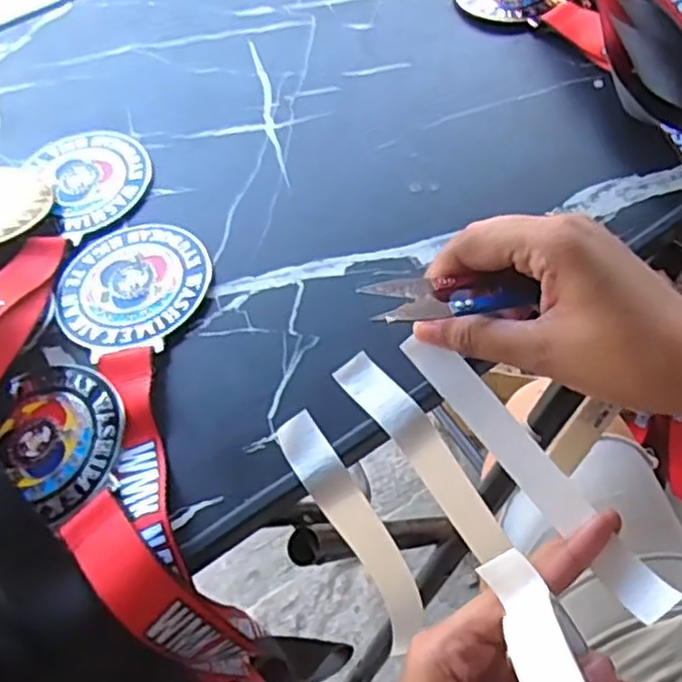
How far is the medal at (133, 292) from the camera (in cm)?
34.9
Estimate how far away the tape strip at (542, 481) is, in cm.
30.0
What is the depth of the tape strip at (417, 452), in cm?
32.5
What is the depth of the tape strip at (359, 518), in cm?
31.6
